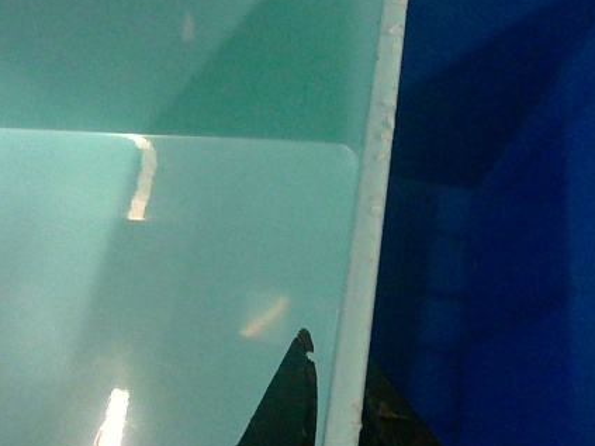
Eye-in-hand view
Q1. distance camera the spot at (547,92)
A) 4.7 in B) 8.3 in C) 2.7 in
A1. B

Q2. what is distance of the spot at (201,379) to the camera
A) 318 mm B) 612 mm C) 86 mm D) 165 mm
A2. D

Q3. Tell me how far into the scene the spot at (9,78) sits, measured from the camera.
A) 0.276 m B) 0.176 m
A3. B

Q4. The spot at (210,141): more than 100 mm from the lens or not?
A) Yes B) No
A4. A

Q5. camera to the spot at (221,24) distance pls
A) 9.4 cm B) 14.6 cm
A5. B

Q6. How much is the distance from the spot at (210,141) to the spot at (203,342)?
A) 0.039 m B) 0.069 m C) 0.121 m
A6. B

